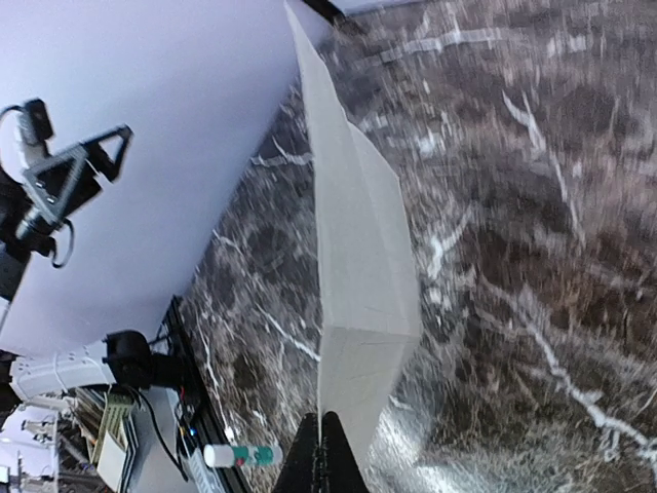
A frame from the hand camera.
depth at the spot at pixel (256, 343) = 457 millimetres.
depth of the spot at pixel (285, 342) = 412 millimetres.
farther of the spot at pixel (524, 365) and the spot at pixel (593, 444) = The spot at pixel (524, 365).
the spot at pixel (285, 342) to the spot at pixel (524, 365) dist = 274 millimetres.
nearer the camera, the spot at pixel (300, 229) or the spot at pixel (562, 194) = The spot at pixel (562, 194).
